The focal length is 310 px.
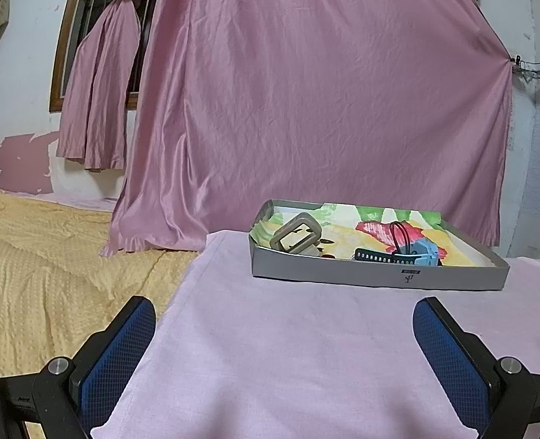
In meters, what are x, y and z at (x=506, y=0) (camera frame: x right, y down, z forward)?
(1.184, -1.104, 0.925)

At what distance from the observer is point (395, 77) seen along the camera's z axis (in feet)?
3.438

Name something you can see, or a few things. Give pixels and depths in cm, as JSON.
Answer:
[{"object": "pink curtain", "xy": [316, 86], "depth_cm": 107.7}, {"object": "blue watch", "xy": [420, 254], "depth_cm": 35.1}, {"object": "grey tray", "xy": [379, 276], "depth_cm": 33.1}, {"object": "pink-covered table", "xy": [289, 354], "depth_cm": 22.6}]

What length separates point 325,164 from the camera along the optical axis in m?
1.133

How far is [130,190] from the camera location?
3.578 ft

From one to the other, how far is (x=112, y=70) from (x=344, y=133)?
112.9 centimetres

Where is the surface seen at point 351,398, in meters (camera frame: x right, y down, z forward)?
(0.054, 0.123, 0.183)

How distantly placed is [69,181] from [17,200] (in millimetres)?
407

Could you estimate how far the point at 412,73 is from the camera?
103.4 cm

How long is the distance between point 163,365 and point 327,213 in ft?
1.379

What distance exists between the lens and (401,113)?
1079mm

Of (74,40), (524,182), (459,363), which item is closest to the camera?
(459,363)

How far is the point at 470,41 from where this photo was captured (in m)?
0.957

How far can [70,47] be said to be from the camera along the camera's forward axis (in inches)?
50.31

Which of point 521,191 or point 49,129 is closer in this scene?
point 521,191

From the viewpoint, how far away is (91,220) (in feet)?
4.242

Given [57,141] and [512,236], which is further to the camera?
[57,141]

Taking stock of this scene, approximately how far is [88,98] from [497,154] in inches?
76.63
